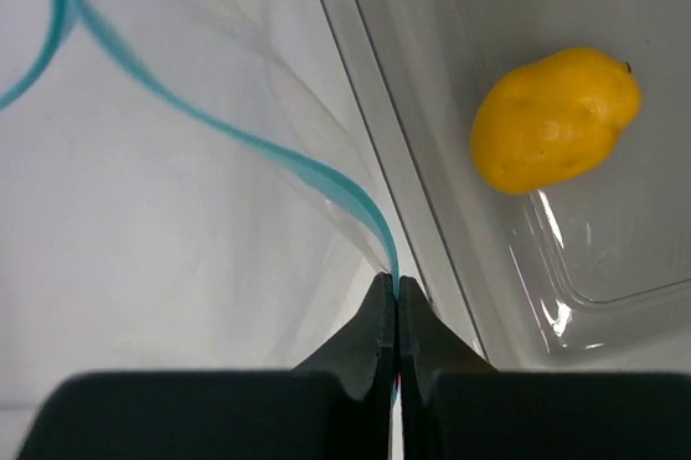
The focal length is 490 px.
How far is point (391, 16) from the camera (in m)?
0.308
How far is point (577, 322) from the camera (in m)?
0.312
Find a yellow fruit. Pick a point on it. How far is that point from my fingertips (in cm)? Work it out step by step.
Where the fingertips would meet: at (396, 288), depth ~ 14.9 cm
Yellow fruit: at (552, 119), depth ~ 24.6 cm
Ahead = object depth - fingertip depth = 24.6 - 14.9 = 9.7 cm
Right of the fingertips ~ 7.8 cm
Down from the fingertips ~ -7.3 cm
Total distance = sqrt(ahead**2 + right**2 + down**2) = sqrt(9.7**2 + 7.8**2 + (-7.3)**2) = 14.4 cm
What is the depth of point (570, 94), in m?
0.243
